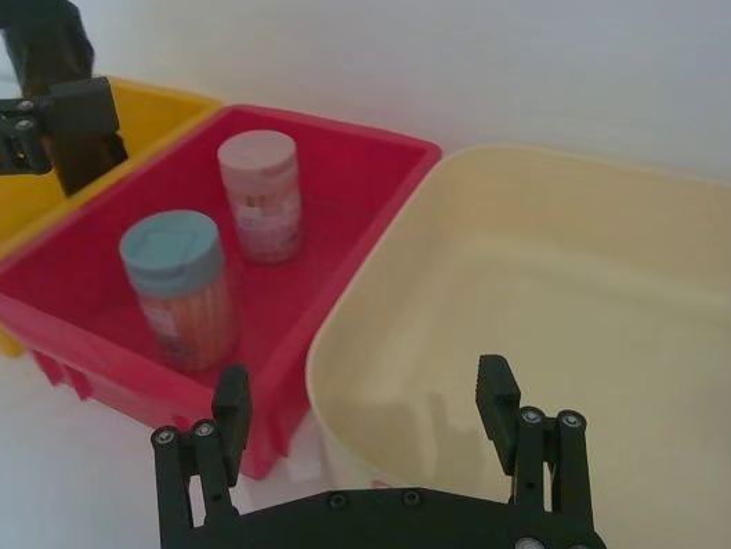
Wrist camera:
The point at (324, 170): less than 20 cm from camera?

Nope.

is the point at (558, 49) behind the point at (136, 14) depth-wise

Nope.

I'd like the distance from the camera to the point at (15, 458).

About 27.6 cm.

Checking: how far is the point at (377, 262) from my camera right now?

About 27.7 cm.

